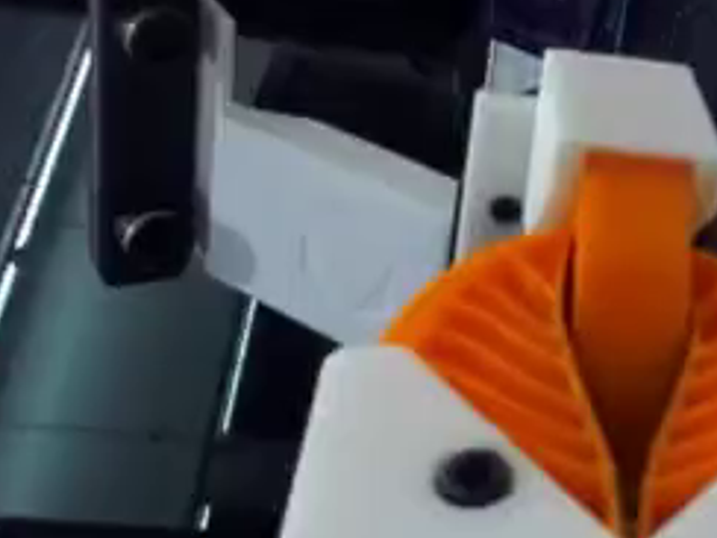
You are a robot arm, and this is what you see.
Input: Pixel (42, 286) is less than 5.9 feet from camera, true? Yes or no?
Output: No
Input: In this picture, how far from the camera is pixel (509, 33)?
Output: Roughly 4.1 feet
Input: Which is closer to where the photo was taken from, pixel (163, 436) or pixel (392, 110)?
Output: Pixel (392, 110)
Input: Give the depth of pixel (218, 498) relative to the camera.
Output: Roughly 10.6 feet
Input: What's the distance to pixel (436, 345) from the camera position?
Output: Roughly 0.5 feet
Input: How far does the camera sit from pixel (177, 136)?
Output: Roughly 1.1 feet
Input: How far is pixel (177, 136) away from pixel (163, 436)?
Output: Roughly 9.7 feet
